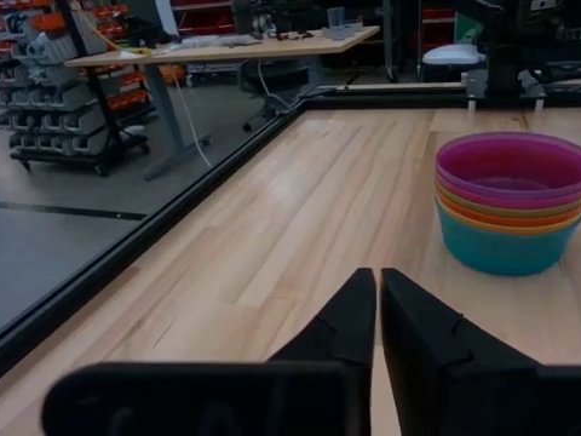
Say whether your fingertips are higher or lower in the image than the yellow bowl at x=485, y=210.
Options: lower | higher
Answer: lower
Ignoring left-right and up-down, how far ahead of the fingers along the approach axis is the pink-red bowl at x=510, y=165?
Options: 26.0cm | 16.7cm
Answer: 26.0cm
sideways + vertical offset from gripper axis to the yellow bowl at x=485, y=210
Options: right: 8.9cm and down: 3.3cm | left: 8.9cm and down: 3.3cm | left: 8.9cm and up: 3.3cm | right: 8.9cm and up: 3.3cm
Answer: right: 8.9cm and down: 3.3cm
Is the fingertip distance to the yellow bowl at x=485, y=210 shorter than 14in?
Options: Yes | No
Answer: Yes
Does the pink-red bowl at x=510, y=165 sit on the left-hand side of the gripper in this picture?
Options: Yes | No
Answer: No
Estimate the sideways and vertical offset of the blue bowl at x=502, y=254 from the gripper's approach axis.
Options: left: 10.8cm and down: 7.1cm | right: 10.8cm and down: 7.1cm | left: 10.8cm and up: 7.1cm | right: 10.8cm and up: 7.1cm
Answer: right: 10.8cm and down: 7.1cm
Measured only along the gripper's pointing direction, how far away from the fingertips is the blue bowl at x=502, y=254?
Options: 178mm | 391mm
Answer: 178mm
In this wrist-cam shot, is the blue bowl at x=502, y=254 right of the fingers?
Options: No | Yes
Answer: Yes
